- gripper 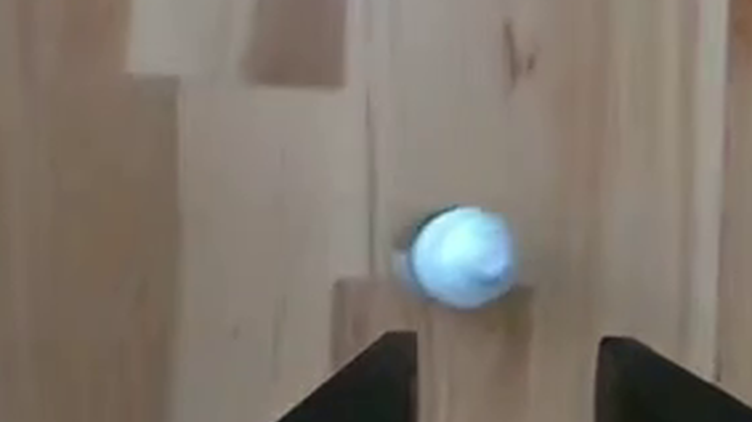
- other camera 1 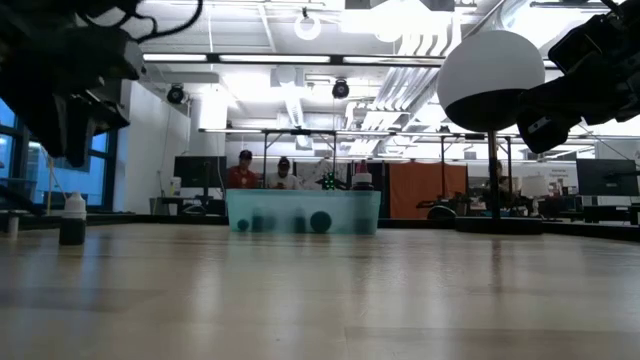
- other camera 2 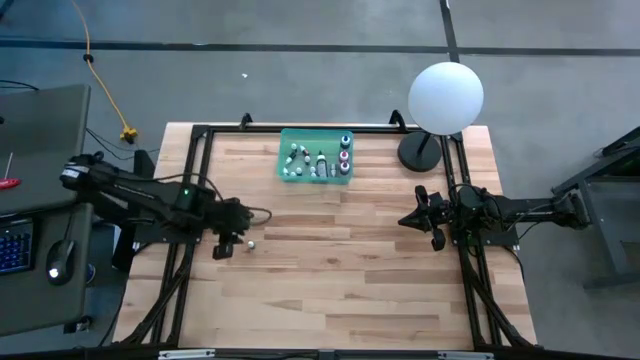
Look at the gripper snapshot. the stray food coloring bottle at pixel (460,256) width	0.024 m
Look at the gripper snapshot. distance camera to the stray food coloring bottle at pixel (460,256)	0.176 m
